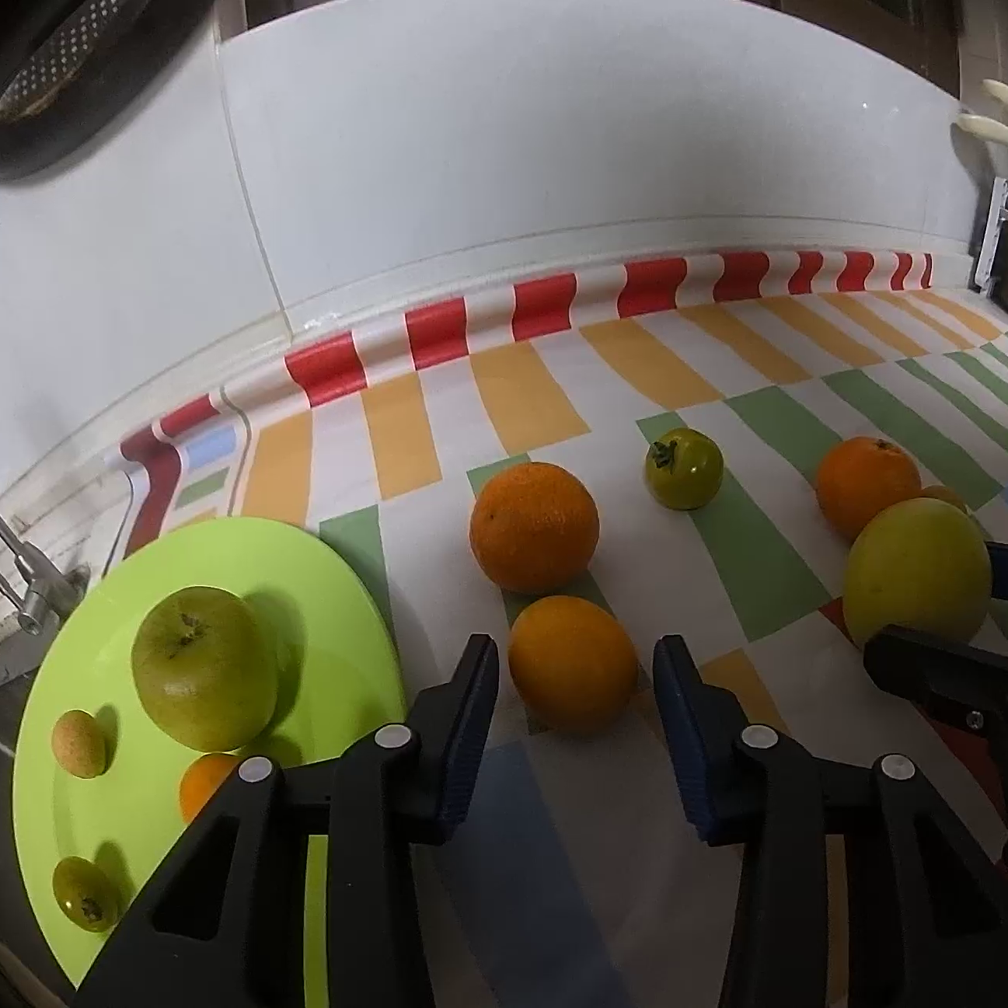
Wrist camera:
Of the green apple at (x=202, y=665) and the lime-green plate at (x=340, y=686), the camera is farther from the lime-green plate.
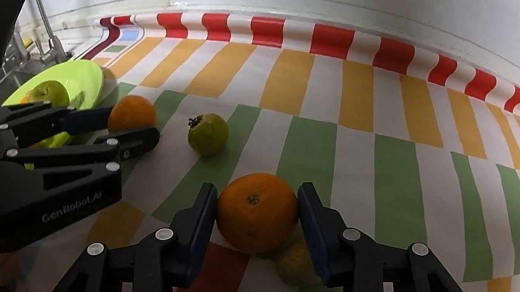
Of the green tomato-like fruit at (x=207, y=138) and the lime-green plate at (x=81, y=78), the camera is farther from the lime-green plate.
